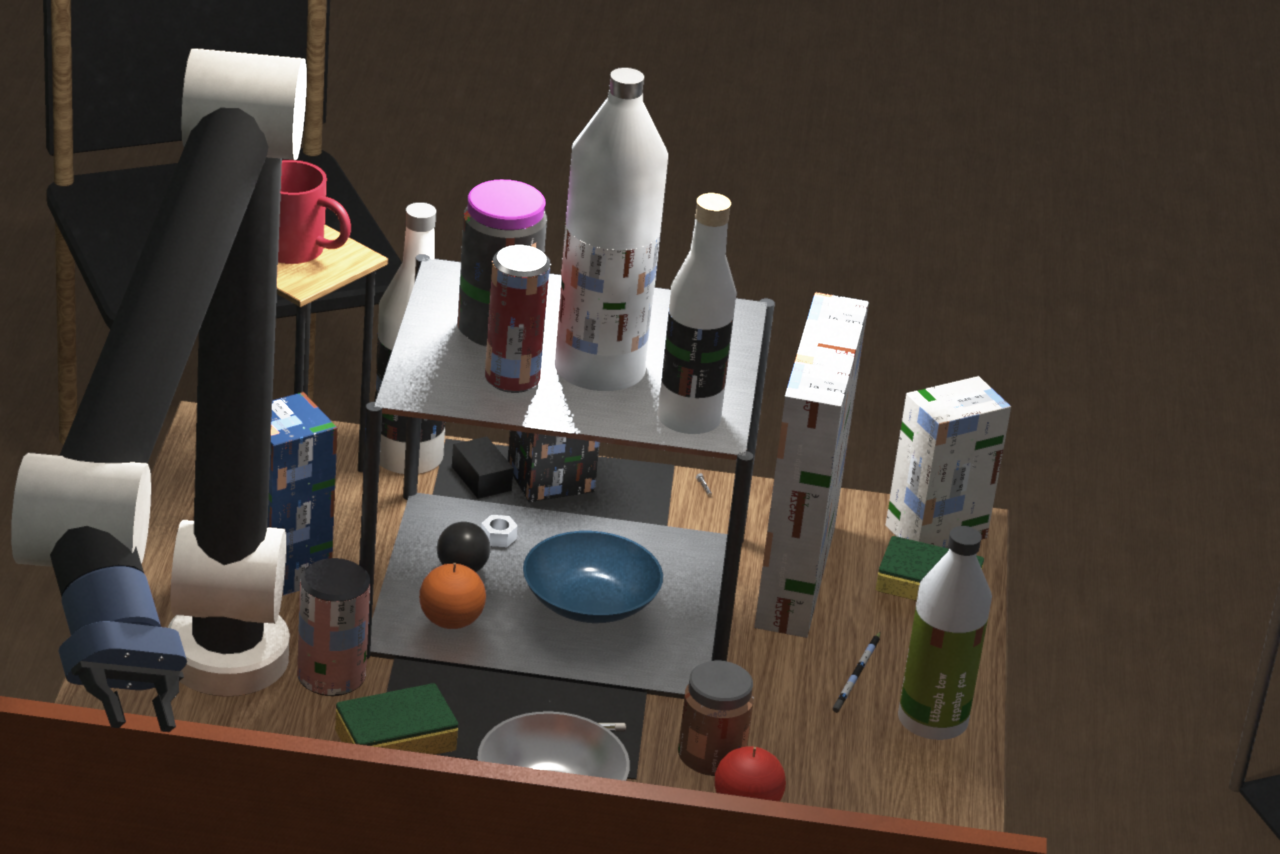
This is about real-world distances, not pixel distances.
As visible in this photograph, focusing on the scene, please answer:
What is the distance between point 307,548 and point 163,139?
1637 mm

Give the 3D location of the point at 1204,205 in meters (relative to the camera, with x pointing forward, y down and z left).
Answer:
(5.777, -0.409, -1.043)

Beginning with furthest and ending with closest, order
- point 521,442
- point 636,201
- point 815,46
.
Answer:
point 815,46 → point 521,442 → point 636,201

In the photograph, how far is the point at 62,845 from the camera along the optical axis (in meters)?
2.747

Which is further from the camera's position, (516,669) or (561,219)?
(561,219)

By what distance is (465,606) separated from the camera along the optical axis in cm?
305.7

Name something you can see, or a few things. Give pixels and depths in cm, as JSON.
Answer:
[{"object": "can", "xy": [333, 626], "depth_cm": 294.6}, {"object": "bottle", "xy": [611, 242], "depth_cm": 285.7}]

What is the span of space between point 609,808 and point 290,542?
57.7 centimetres

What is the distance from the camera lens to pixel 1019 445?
16.584ft

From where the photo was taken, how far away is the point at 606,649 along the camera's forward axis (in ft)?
10.124

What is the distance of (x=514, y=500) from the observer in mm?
3291

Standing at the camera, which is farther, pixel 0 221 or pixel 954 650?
pixel 0 221

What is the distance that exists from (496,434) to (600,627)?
1.855 metres

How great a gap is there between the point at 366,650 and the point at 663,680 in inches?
11.50

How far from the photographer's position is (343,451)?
131.56 inches

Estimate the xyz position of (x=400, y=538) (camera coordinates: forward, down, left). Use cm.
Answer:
(320.9, 11.4, 24.6)

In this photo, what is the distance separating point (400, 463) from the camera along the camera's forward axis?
330.7 centimetres

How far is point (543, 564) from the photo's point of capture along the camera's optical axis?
3161 mm
